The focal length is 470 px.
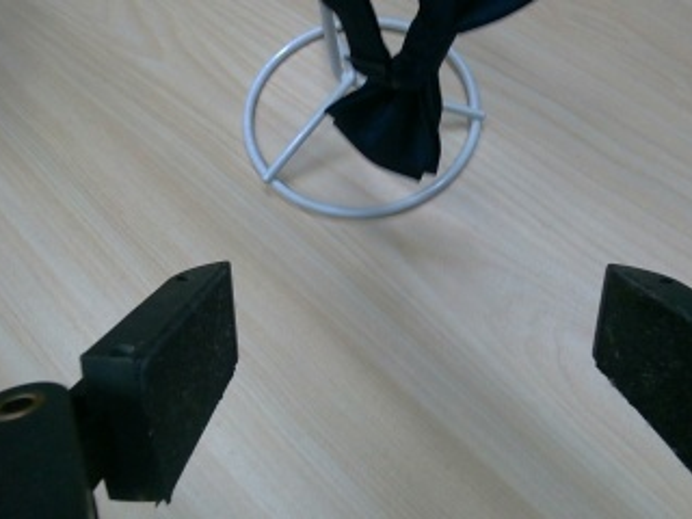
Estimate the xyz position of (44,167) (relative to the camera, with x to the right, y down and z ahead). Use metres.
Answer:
(-0.179, -0.055, 0.290)

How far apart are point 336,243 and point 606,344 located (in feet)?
0.552

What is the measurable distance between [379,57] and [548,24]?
0.638 ft

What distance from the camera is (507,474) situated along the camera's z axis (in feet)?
0.657

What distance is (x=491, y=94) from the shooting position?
0.268m

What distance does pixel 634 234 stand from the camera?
229 millimetres

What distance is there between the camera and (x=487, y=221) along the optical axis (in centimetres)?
24.1

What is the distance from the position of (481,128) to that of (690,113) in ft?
0.382

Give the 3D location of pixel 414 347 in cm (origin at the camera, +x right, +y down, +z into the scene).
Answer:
(3.3, 4.2, 22.4)

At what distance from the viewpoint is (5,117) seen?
308 mm

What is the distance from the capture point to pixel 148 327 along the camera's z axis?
2.88 inches

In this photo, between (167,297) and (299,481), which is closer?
(167,297)

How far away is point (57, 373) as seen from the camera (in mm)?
242

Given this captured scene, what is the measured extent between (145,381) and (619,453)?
8.24 inches

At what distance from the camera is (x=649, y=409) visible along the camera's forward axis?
8.0cm

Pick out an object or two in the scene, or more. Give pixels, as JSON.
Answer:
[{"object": "bow tie", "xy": [398, 91]}]

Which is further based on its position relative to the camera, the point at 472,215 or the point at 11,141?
the point at 11,141

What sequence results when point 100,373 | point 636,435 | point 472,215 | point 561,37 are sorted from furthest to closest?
point 561,37
point 472,215
point 636,435
point 100,373
